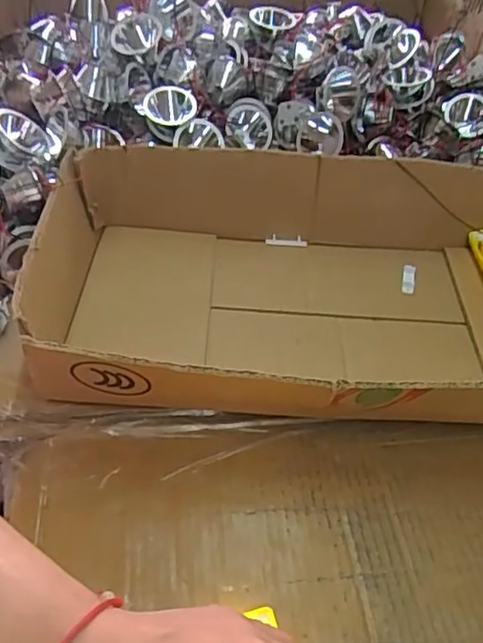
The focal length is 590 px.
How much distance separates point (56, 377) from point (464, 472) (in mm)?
260

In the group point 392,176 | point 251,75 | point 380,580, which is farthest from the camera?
point 251,75

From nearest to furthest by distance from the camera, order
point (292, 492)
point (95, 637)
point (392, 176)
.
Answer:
1. point (95, 637)
2. point (292, 492)
3. point (392, 176)

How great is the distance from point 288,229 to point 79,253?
0.561ft

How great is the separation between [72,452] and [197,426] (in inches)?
3.18

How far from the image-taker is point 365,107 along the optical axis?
542 mm

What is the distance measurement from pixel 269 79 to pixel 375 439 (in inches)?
12.75

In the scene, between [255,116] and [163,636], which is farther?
[255,116]

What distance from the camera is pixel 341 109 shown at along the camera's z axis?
52.5 cm

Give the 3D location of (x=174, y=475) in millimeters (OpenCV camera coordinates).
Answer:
(-42, 97, 365)

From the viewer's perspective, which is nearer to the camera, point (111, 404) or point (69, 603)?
point (69, 603)

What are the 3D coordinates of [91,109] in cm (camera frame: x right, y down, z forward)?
(-11.8, -16.4, 50.6)

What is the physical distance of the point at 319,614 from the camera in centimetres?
30.1

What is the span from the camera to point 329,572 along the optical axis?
1.042 feet

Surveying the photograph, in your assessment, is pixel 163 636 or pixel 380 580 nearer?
pixel 163 636

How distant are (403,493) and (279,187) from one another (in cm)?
26.8

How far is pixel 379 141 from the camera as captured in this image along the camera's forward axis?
54.3 cm

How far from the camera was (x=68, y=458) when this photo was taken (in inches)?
14.58

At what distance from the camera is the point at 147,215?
1.678 ft

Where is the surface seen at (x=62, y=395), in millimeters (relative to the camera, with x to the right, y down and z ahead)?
(-112, 48, 375)

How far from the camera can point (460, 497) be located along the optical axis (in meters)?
0.354

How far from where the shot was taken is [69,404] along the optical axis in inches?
15.13

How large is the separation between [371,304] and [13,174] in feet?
0.923
